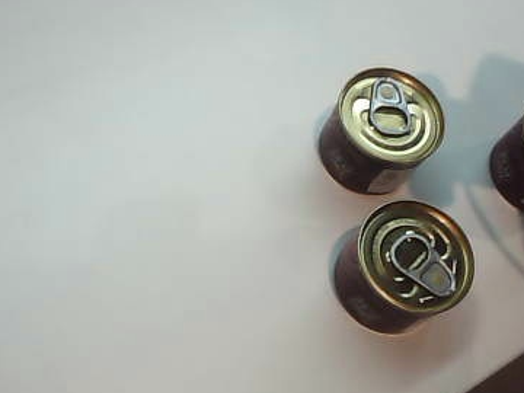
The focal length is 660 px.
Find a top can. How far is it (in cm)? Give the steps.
Pixel: (390, 112)
Opposite edges: (352, 78), (429, 155)
Size in pixels = √((429 - 352)² + (155 - 78)²) = 109 px
Real size ≈ 5.3 cm
Distance from the camera = focal length × real size / size in pixels = 660 × 5.3 / 109 = 32.1 cm
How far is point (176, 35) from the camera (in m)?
0.36
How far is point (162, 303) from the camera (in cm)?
29.9
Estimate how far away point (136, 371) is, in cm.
28.5
